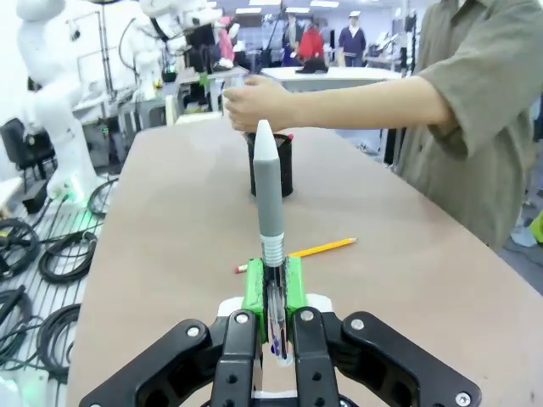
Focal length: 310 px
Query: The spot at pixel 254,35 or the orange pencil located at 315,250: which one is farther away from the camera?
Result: the spot at pixel 254,35
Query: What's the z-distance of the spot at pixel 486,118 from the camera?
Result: roughly 35.0 centimeters
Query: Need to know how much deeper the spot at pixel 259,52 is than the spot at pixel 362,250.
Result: roughly 450.5 centimeters
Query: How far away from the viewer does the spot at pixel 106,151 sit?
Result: roughly 291.1 centimeters
